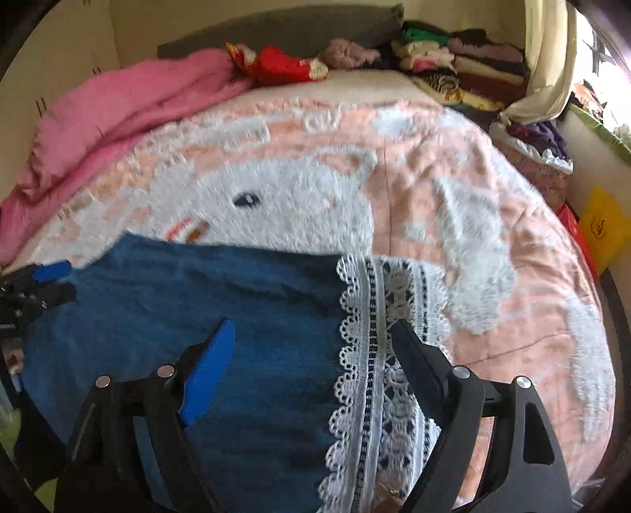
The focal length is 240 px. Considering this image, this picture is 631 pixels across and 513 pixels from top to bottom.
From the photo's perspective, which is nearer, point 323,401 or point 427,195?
point 323,401

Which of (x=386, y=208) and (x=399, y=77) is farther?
(x=399, y=77)

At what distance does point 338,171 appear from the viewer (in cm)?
26.9

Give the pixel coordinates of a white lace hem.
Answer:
[378,355]

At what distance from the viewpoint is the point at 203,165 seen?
315 millimetres

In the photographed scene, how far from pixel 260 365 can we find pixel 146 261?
0.460 feet

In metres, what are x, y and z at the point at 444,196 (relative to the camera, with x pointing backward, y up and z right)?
(-0.210, 0.063, 0.131)

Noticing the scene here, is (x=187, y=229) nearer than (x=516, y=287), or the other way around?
(x=516, y=287)

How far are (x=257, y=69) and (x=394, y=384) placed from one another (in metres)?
1.106

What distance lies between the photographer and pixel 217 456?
0.095m

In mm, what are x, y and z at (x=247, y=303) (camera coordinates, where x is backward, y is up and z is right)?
(-148, -28, -41)

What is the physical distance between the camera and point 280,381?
12.2 centimetres

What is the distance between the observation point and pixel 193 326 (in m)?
0.144

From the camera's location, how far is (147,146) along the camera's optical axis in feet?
1.422

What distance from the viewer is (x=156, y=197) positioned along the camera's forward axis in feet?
0.904

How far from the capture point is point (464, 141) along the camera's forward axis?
13.01 inches

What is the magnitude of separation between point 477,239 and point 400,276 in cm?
10.7

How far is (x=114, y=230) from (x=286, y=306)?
278mm
